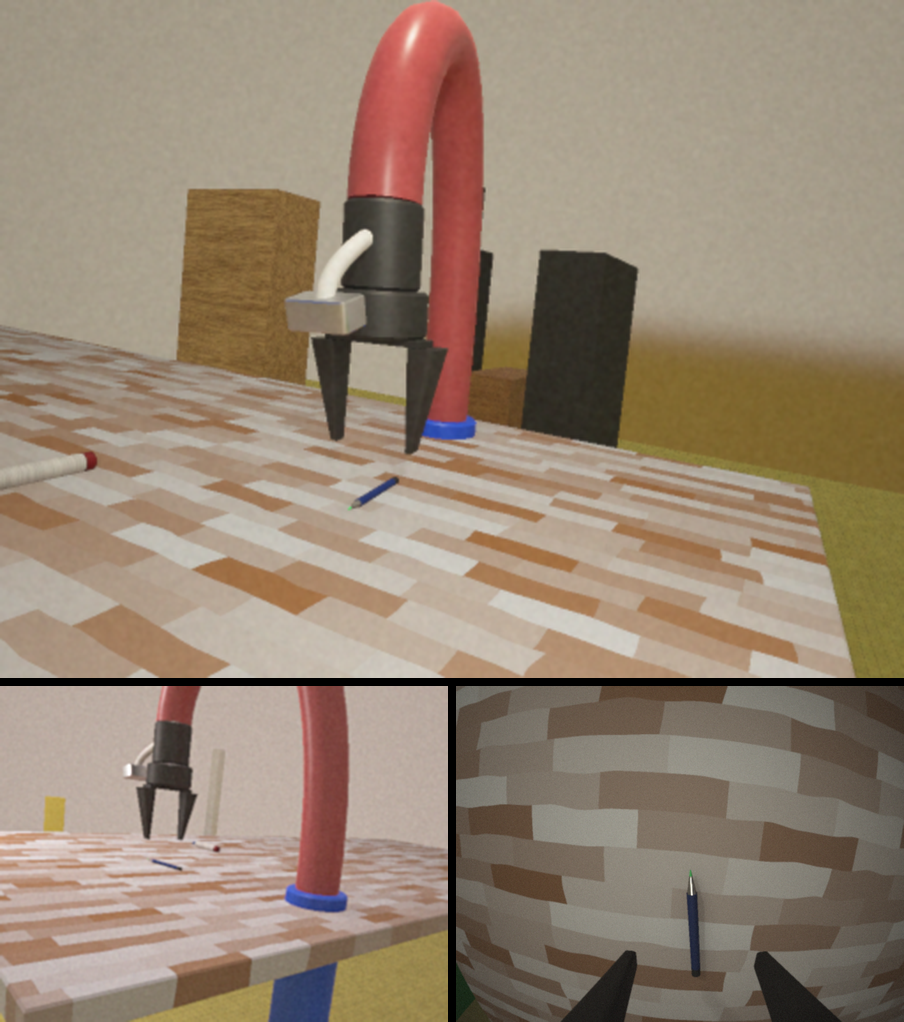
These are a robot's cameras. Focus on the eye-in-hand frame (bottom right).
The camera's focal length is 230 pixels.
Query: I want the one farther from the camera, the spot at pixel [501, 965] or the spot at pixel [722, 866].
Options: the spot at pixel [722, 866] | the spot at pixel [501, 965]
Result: the spot at pixel [501, 965]
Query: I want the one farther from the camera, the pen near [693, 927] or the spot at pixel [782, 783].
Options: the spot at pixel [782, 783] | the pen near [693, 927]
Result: the pen near [693, 927]
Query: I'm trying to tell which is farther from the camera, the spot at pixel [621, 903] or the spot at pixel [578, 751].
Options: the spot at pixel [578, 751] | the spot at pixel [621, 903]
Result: the spot at pixel [621, 903]
